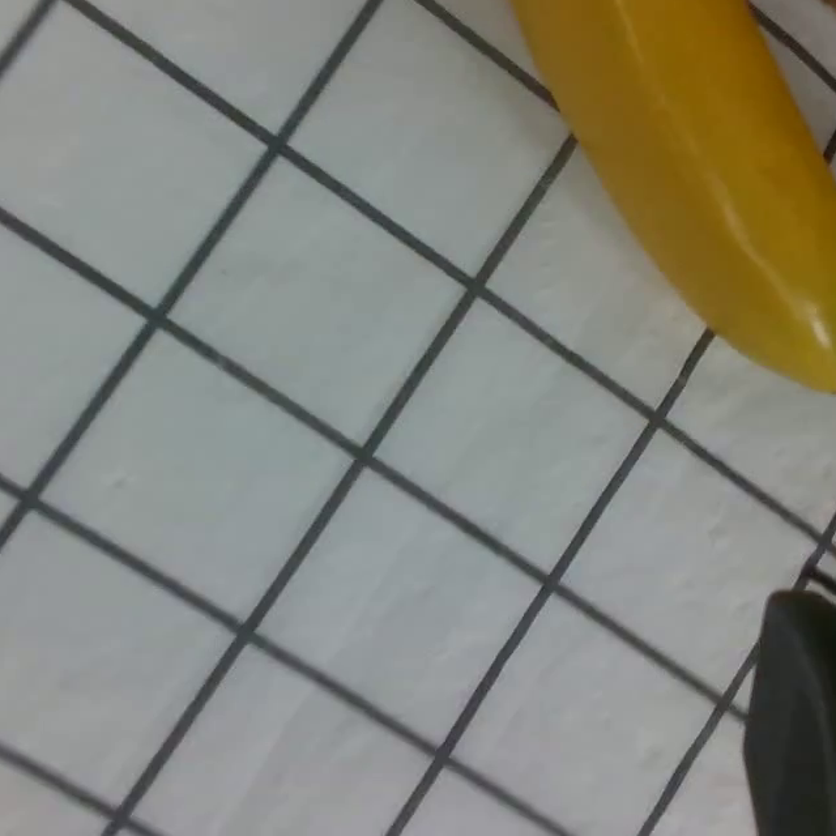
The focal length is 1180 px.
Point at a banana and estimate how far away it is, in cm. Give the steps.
Position in the image: (685, 143)
Endpoints: (599, 173), (783, 81)
Size in the image = √((783 - 599)² + (173 - 81)²) = 206 px
Physical size ≈ 3.8 cm
Depth = focal length · physical size / size in the image = 1180 · 3.8 / 206 = 21.8 cm
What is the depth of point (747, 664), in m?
0.255
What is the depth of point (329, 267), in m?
0.232
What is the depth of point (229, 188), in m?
0.227
